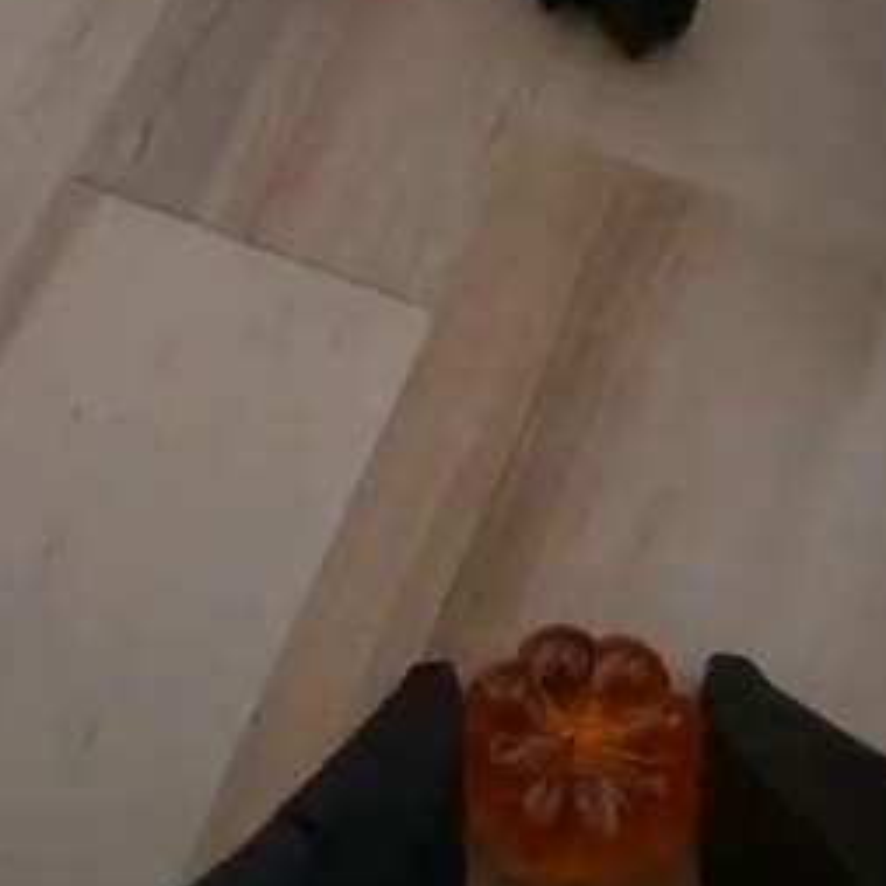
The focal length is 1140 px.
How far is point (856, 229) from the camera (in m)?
0.13
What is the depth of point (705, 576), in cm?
11.7
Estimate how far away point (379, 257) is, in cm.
12.6
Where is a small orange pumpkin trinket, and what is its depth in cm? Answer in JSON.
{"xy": [579, 712], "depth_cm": 10.6}
